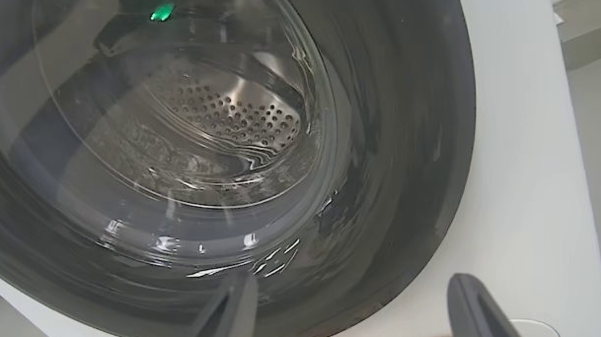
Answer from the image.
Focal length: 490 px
Measured point to point, the surface at (333, 147) and the surface at (14, 261) are 323 mm apart.
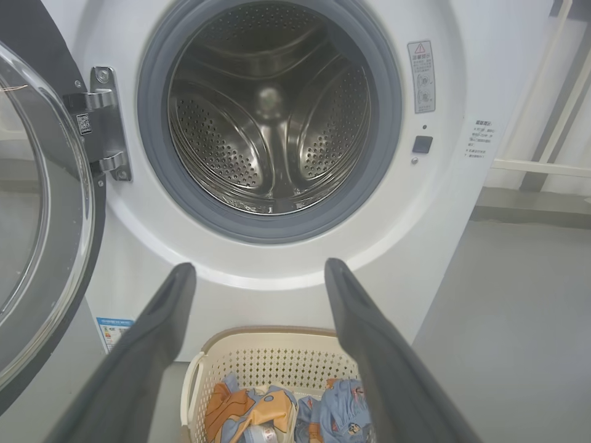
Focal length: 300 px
Measured point to point, the surface at (303, 200) and the surface at (553, 382) are 694 mm apart.
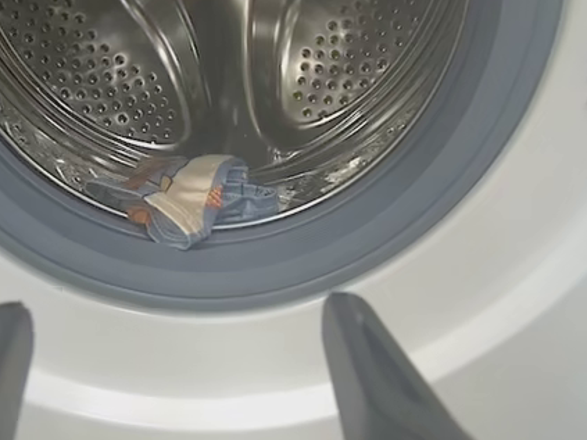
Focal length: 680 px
Measured point to point, the surface at (88, 276) and the surface at (568, 201) are 266 mm apart.
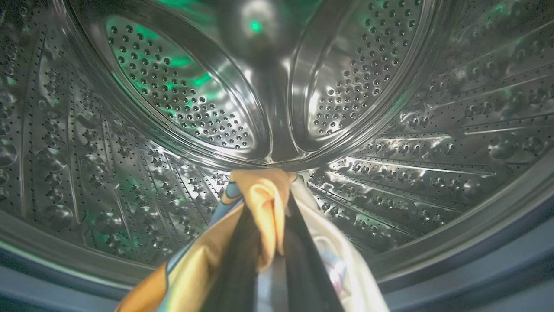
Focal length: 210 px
Measured point to point, the surface at (323, 86) and the surface at (448, 271) are 289 mm apart.
